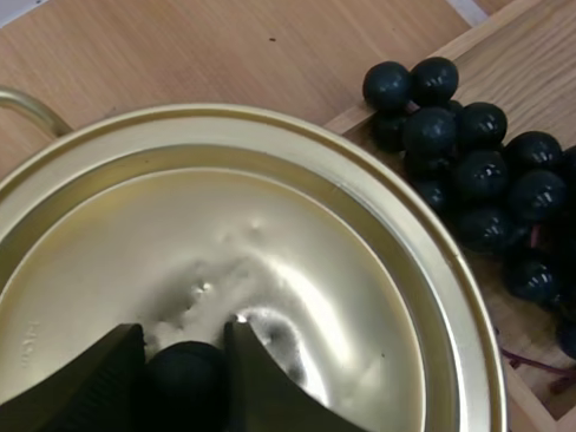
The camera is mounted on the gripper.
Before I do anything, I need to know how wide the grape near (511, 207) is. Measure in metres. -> 0.021
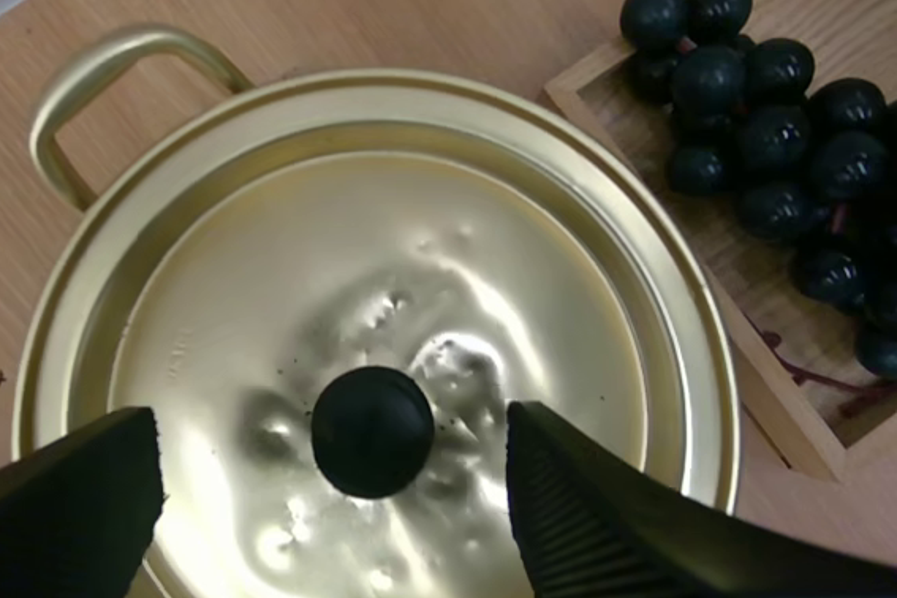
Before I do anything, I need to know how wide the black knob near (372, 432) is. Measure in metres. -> 0.025
